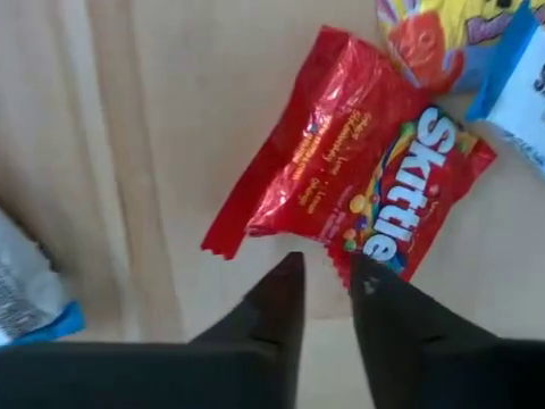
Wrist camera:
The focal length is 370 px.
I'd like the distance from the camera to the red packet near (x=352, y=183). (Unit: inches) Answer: 4.3 in
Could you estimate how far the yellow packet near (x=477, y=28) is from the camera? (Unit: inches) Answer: 4.1 in
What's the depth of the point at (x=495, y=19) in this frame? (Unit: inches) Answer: 4.1 in
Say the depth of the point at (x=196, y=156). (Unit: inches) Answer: 4.7 in
